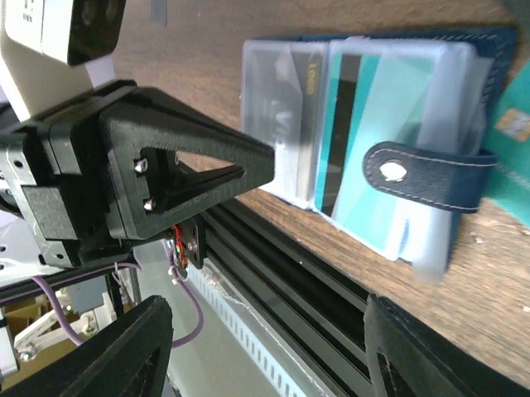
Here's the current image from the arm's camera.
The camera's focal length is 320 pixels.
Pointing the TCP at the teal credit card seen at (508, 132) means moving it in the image up.
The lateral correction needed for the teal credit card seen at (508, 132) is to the right.
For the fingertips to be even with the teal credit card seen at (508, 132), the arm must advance 44 mm.
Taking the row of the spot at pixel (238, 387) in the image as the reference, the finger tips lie above it.
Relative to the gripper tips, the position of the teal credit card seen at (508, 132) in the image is higher.
